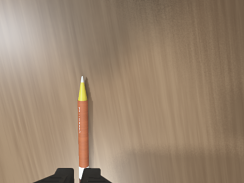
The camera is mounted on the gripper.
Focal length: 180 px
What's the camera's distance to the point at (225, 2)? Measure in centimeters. roughly 16.0 centimeters
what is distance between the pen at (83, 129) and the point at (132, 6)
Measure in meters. roughly 0.112 meters
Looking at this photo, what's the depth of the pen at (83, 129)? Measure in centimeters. roughly 15.6 centimeters
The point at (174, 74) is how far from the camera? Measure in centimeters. roughly 16.5 centimeters
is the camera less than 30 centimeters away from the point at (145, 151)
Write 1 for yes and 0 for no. 1
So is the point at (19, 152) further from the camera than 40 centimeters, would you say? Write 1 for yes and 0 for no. 0
